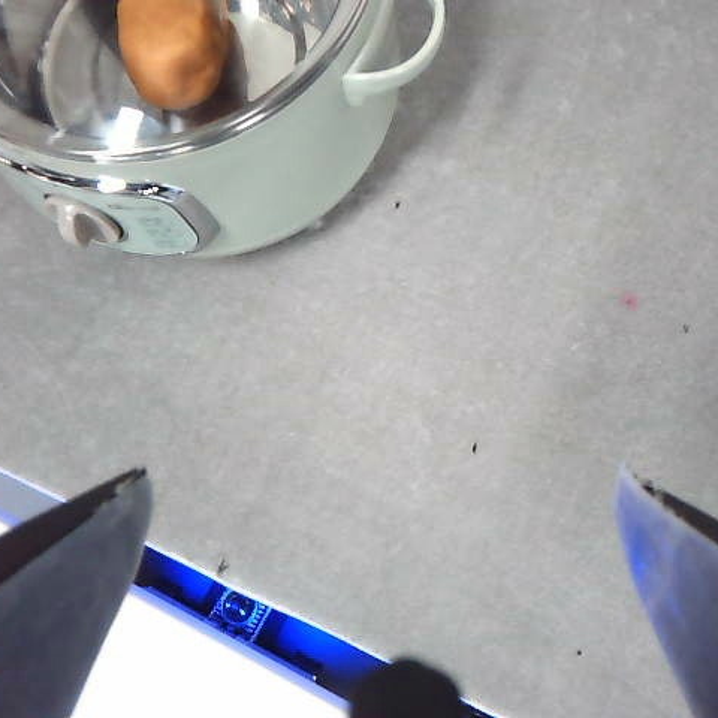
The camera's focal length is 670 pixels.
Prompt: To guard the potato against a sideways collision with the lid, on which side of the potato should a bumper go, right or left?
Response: left

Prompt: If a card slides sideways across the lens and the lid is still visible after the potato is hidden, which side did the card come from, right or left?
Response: right

